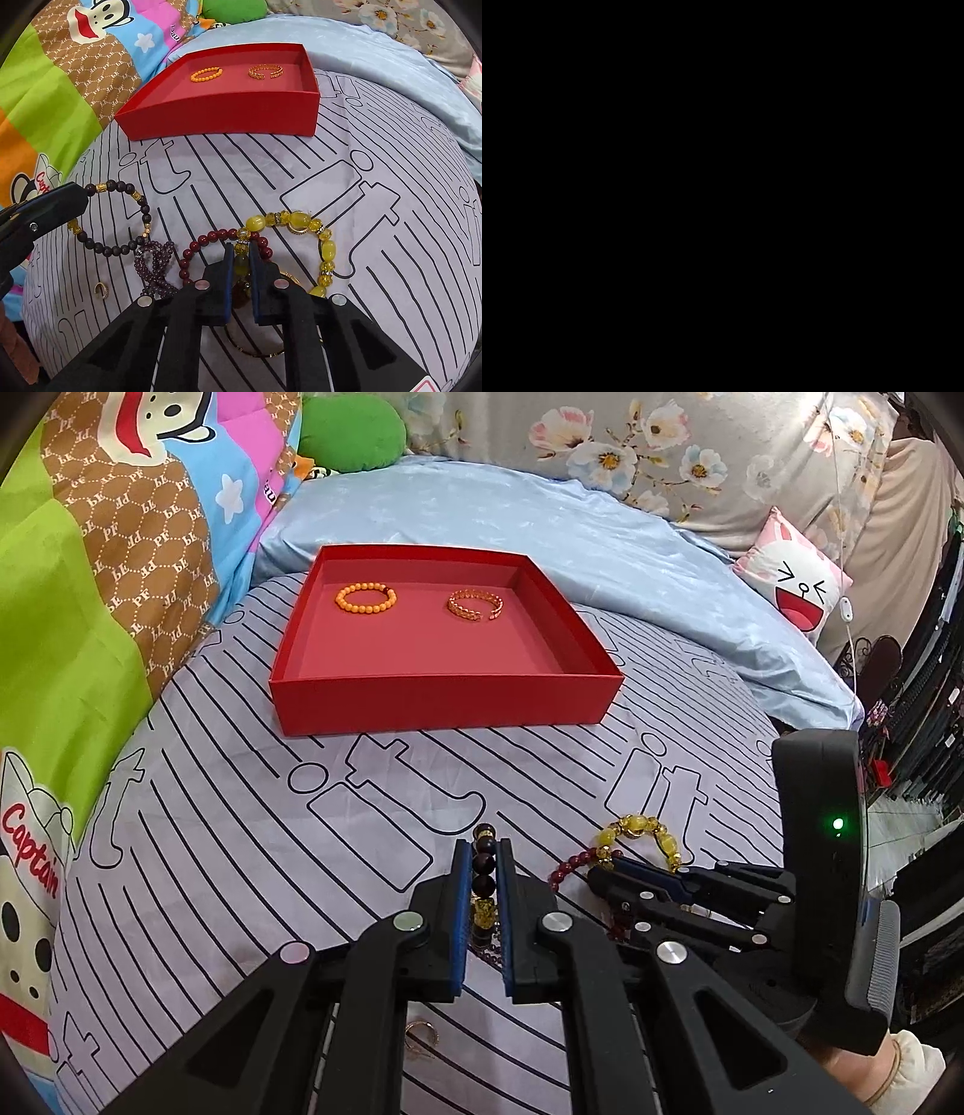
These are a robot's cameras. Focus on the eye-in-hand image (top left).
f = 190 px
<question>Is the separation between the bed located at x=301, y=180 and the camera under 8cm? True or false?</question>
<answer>false</answer>
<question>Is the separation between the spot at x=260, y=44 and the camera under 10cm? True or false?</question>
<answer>false</answer>
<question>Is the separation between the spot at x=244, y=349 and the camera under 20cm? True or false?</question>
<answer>true</answer>
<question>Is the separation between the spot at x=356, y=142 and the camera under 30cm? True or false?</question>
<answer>true</answer>
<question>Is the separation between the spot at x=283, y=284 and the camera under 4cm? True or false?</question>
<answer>false</answer>
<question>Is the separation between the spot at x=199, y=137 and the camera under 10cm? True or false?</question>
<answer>false</answer>
